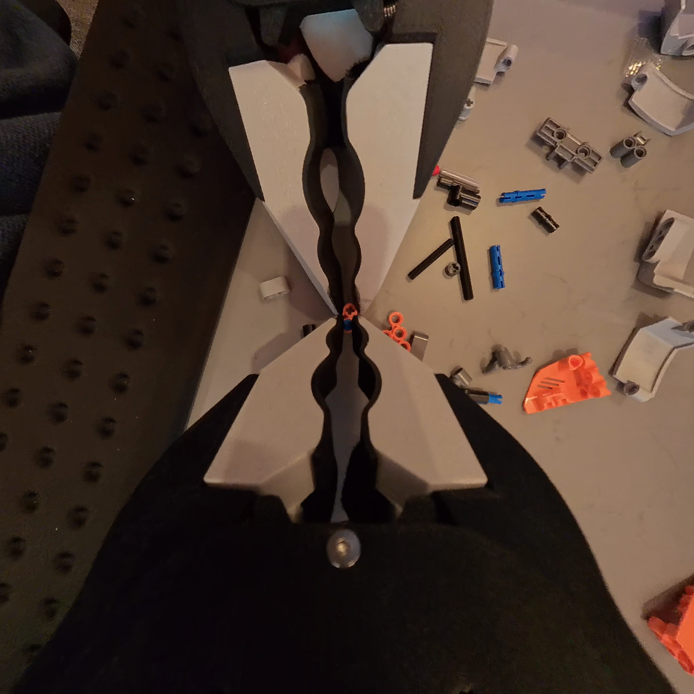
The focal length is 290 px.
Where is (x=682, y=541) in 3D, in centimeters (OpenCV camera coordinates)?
(18.6, 10.8, 16.1)

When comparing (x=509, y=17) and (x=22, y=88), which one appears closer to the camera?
(x=22, y=88)

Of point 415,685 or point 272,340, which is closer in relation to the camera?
point 415,685

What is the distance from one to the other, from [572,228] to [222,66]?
0.609ft

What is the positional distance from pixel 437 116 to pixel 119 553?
134mm

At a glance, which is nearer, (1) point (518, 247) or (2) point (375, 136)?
(2) point (375, 136)

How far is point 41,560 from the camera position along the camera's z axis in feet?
0.443

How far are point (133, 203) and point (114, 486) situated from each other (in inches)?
5.36

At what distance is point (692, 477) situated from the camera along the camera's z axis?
0.163m

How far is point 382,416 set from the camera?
80mm

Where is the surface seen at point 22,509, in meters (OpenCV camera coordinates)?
(-0.151, 0.076, 0.135)

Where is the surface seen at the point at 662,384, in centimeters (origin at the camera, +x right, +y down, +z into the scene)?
(17.8, 2.1, 16.4)

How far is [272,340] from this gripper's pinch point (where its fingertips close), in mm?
45

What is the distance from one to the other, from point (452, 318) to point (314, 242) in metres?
0.088

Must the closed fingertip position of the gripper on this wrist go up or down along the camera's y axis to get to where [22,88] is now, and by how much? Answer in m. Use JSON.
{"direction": "up", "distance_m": 0.117}

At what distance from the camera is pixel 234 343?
0.162 metres

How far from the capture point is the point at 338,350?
0.419 feet

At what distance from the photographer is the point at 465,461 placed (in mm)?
68

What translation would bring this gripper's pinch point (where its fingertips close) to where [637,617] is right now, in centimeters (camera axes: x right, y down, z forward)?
(15.9, 16.3, 0.7)

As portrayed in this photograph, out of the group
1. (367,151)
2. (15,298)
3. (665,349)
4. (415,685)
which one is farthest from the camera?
(665,349)

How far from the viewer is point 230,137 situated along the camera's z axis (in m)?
0.107

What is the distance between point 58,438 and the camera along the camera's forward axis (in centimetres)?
13.7

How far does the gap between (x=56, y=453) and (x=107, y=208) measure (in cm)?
11.9

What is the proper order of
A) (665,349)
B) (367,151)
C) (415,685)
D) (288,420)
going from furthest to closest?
(665,349)
(367,151)
(288,420)
(415,685)

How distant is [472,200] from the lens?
15.9 centimetres

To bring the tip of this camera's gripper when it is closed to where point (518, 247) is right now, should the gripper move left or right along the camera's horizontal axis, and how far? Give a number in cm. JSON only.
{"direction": "right", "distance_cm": 9.7}

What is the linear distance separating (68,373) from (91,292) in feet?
0.131
